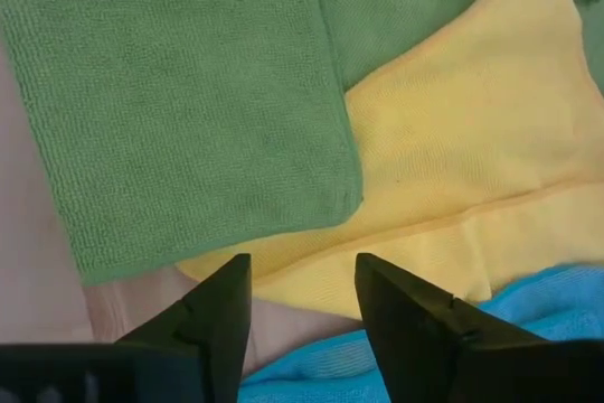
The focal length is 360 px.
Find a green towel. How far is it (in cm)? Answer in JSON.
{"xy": [182, 91], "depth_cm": 17.9}
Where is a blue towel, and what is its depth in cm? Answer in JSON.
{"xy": [565, 302], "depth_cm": 25.9}
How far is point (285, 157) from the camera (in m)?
0.188
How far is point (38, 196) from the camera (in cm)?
16.4
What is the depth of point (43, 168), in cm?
16.3
